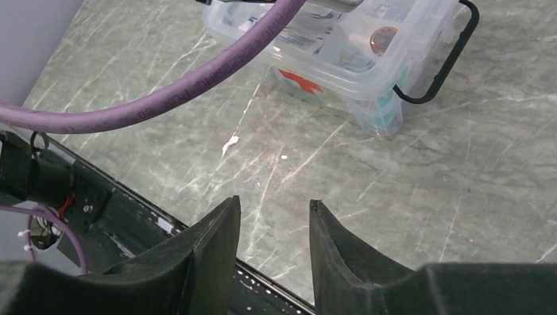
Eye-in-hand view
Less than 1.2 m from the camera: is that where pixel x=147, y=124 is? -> yes
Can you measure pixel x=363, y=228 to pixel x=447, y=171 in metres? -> Just about 0.104 m.
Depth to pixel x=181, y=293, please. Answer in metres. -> Depth: 0.068 m.
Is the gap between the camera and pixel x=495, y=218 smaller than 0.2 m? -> no
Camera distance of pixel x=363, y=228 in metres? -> That's 0.364 m.
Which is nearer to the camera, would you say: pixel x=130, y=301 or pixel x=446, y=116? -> Should be pixel x=130, y=301.
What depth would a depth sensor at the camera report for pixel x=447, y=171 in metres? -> 0.346 m.
